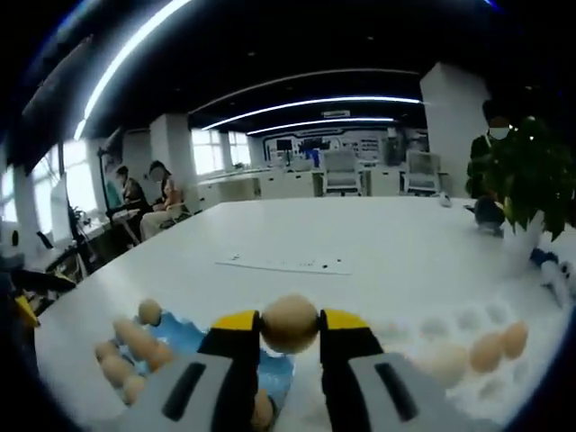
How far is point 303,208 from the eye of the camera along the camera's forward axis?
0.74 metres

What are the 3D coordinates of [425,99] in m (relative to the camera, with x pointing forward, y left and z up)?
(2.258, -2.493, 2.288)

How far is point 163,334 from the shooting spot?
0.584ft

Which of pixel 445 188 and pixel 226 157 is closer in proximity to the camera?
pixel 445 188

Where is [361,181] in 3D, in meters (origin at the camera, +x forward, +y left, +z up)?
(2.370, -0.950, 0.558)

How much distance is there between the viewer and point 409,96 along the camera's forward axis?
10.728ft

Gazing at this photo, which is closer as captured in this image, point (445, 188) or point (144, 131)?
point (445, 188)

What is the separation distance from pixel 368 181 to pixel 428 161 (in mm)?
947

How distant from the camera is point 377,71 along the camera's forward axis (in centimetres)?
248.9

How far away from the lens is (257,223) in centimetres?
63.3

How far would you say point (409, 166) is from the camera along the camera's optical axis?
2.04 meters

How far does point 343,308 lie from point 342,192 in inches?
89.01

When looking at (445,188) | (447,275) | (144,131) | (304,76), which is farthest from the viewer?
(144,131)

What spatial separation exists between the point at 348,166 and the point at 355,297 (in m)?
2.23

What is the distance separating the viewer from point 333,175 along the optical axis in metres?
2.31

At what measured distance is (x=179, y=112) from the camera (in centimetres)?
329.9

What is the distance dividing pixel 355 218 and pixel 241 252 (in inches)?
14.10

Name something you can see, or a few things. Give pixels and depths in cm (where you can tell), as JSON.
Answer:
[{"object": "blue egg tray", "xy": [184, 333], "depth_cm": 18.0}, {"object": "brown egg", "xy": [289, 324], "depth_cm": 9.7}, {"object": "white tray", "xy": [468, 319]}]
